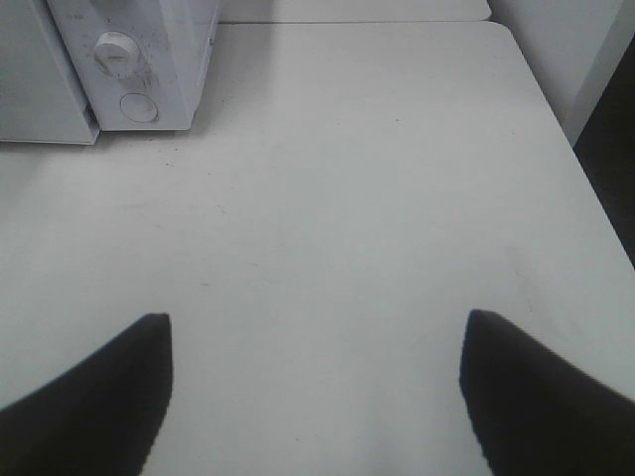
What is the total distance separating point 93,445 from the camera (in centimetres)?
8.0

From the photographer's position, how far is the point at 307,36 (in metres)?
0.668

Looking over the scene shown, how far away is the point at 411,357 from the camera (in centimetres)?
37.1

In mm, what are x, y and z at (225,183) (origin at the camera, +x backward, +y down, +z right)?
(-489, -34, -91)

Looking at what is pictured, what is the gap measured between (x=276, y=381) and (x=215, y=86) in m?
0.374

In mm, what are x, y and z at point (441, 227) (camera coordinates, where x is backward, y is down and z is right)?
(-452, 8, 113)

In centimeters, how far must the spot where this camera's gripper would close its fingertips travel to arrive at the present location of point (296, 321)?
27.5

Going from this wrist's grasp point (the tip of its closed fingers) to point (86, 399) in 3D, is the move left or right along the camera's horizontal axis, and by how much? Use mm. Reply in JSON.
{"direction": "left", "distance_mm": 37}

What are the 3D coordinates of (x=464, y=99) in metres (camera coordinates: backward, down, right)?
(-0.579, -0.138, 0.171)

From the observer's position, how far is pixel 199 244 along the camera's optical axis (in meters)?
0.441

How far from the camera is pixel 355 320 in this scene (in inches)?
15.38

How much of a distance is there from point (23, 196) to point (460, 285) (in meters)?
0.414

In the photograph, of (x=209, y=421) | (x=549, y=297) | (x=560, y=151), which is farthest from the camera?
(x=560, y=151)

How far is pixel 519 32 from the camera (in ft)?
2.238

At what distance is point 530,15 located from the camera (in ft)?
2.131

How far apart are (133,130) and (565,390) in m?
0.534

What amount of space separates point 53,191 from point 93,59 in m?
0.138

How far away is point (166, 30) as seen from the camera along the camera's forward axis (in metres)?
0.433

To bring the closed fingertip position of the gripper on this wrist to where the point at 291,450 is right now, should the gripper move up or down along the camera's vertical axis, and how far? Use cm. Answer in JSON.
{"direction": "down", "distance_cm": 12.2}

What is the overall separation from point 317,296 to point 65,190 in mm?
272

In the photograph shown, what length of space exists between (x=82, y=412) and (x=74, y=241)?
0.410m

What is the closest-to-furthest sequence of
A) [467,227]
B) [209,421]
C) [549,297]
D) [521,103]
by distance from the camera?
1. [209,421]
2. [549,297]
3. [467,227]
4. [521,103]

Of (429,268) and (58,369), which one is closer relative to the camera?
(58,369)

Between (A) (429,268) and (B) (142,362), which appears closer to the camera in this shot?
(B) (142,362)

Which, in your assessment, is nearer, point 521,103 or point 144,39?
point 144,39

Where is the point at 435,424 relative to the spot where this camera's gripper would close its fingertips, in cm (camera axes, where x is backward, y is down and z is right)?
(-21.9, 10.9, 8.0)

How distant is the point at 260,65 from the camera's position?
2.043 feet
